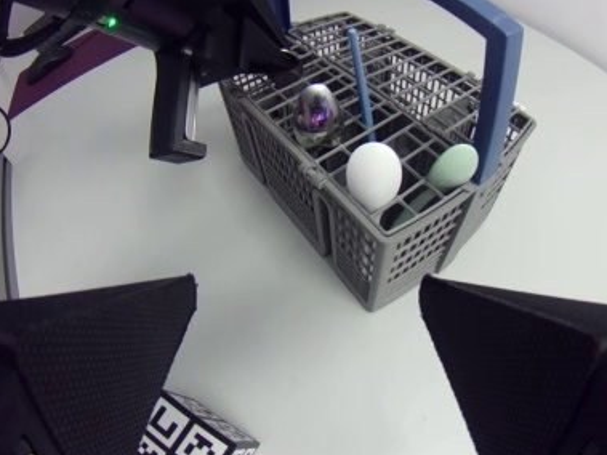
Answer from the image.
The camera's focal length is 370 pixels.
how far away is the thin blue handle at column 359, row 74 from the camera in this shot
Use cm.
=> 17.7
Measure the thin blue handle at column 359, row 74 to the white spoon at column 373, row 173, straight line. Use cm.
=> 5.6
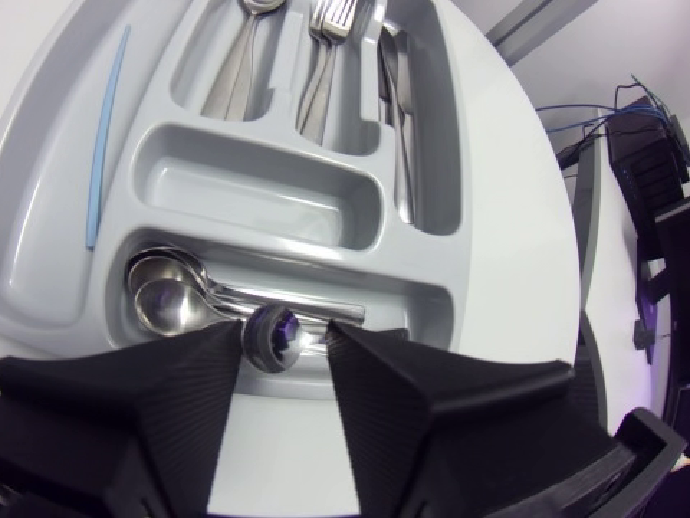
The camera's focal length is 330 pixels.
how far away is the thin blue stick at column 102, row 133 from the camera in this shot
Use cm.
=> 14.6
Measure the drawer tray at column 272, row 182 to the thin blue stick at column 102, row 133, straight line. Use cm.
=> 11.2
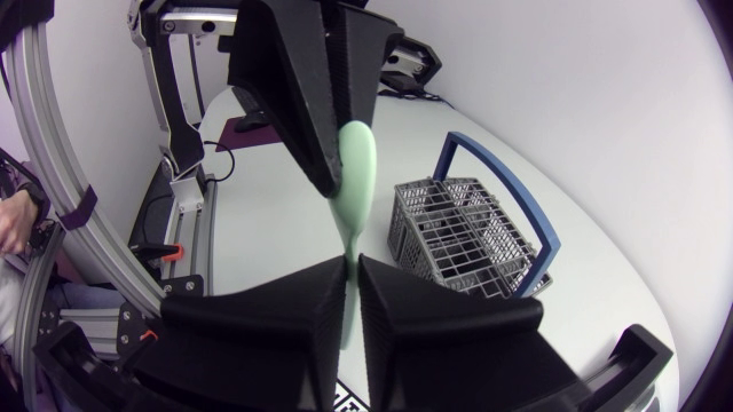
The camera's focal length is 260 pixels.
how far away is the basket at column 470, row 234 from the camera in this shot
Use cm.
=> 30.3
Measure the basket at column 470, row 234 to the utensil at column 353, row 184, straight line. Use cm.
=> 27.3
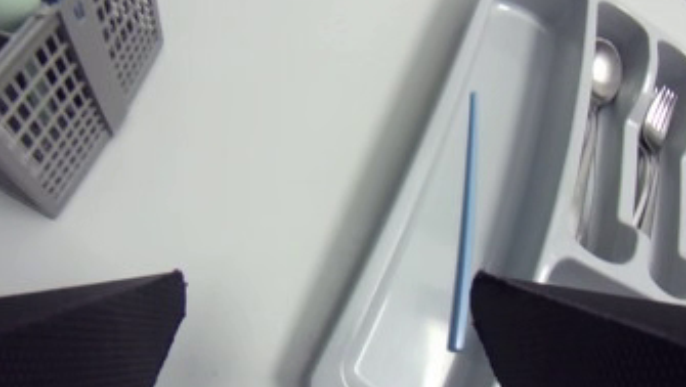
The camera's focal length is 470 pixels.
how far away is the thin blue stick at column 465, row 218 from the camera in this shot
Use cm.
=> 27.6
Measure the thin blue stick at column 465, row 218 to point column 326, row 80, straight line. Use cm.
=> 12.7
